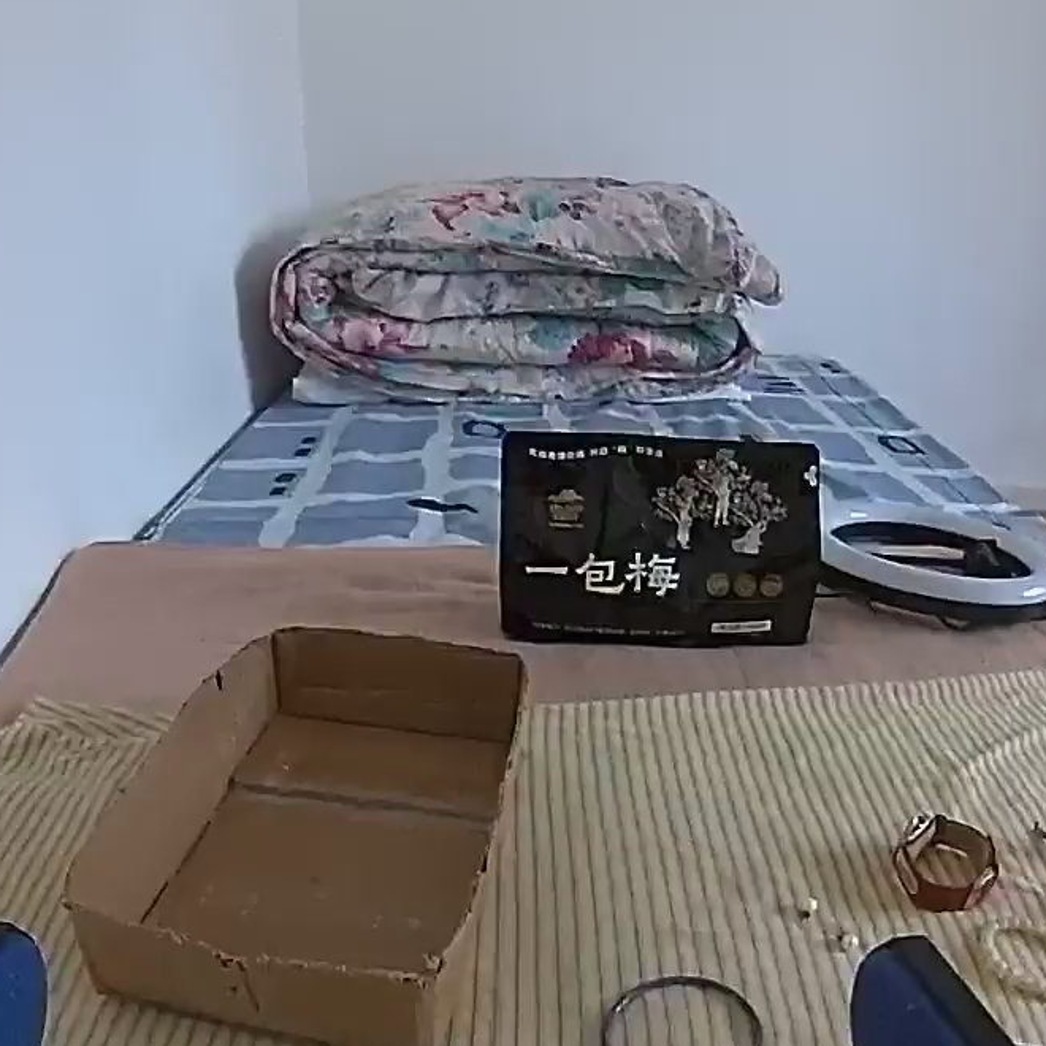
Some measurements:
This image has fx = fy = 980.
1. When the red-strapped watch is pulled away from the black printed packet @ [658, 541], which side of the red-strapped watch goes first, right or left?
Right
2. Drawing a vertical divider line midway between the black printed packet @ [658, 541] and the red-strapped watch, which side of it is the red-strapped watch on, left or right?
Right
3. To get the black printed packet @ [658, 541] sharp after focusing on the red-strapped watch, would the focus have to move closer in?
No
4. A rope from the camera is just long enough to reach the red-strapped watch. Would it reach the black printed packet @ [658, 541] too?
No
